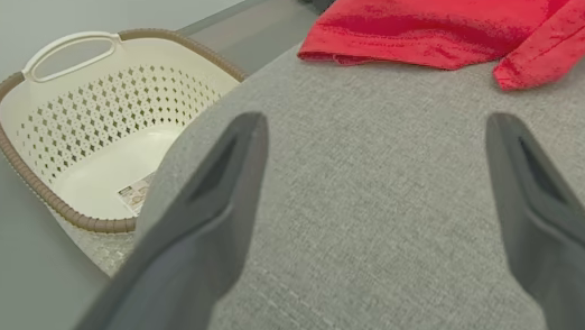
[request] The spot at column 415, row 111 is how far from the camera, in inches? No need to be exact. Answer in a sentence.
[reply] From where the picture was taken, the spot at column 415, row 111 is about 11 in away.
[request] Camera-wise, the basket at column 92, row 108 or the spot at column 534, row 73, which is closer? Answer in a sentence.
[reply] The basket at column 92, row 108 and the spot at column 534, row 73 differ in depth, and the closer of them is the spot at column 534, row 73.
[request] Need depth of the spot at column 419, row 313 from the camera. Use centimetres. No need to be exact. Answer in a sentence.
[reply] The range from the camera to the spot at column 419, row 313 is 21 cm.
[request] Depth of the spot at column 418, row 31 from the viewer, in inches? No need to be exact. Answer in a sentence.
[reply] The estimated depth of the spot at column 418, row 31 from the camera is 12 in.
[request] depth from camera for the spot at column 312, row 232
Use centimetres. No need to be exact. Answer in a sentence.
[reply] From the viewpoint of this photo, the spot at column 312, row 232 is 25 cm away.
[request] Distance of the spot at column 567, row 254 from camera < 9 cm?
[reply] Yes.
